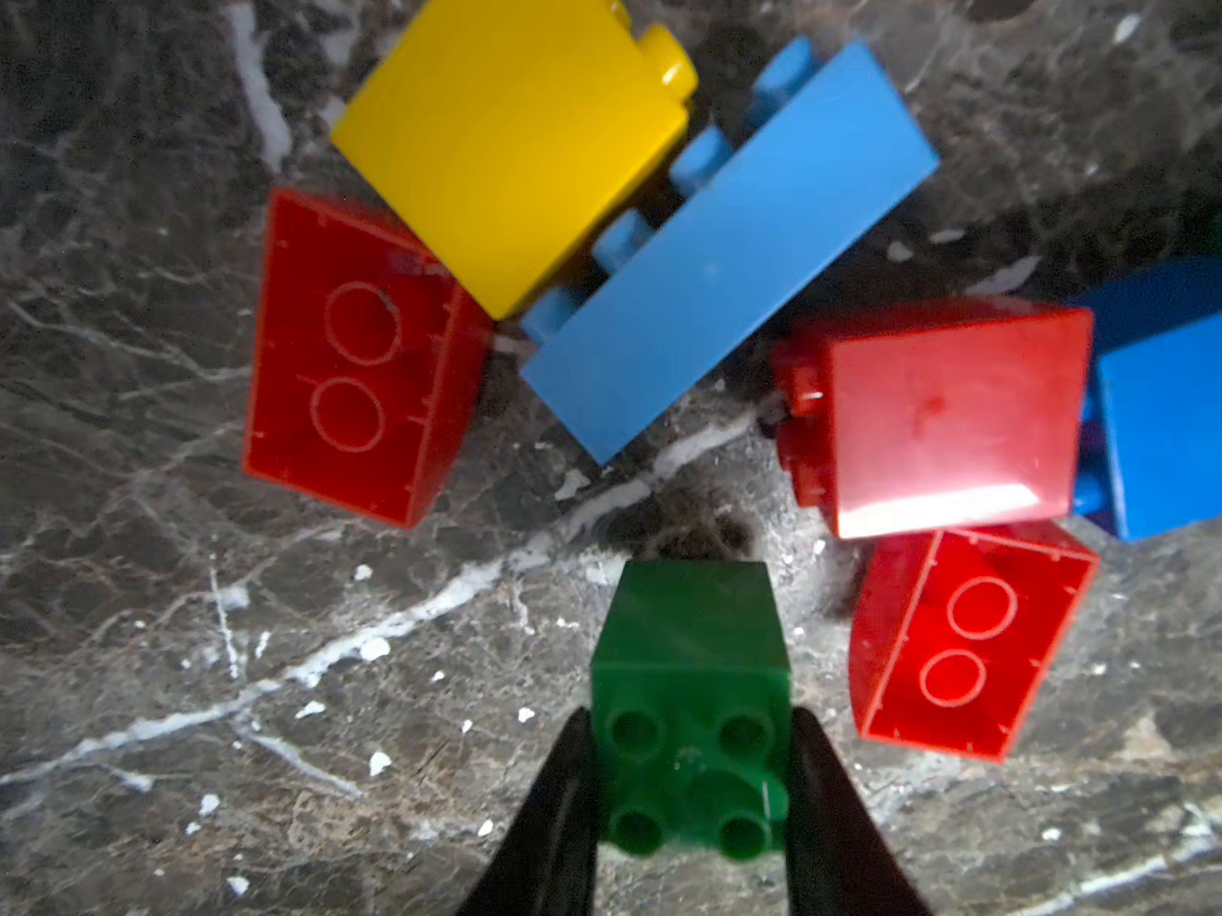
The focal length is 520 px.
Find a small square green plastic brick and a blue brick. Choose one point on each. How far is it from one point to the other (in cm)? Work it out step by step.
Small square green plastic brick: at (689, 654), depth: about 8.3 cm
Blue brick: at (783, 200), depth: about 7.3 cm
Gap across the image: about 6.4 cm
Depth gap = 8.3 - 7.3 = 1.0 cm
Straight-line distance = sqrt(gap across the image^2 + depth gap^2) = sqrt(6.4^2 + 1.0^2) = 6.5 cm
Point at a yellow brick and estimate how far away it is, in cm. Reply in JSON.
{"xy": [518, 115], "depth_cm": 7.0}
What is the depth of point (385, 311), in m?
0.094
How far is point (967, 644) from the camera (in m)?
0.108
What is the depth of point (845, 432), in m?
0.083
